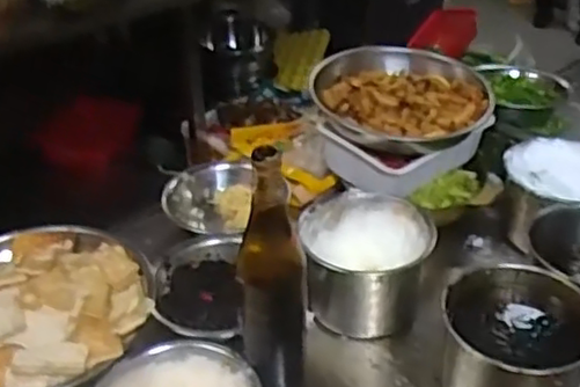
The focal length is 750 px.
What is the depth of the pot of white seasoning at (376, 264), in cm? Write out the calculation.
Edge pixels: (367, 191), (367, 340)
True span ≈ 18.0 cm
Apparent span = 340 - 191 = 149 px
Depth = focal length · true span / apparent span = 750 · 18.0 / 149 = 90.6 cm
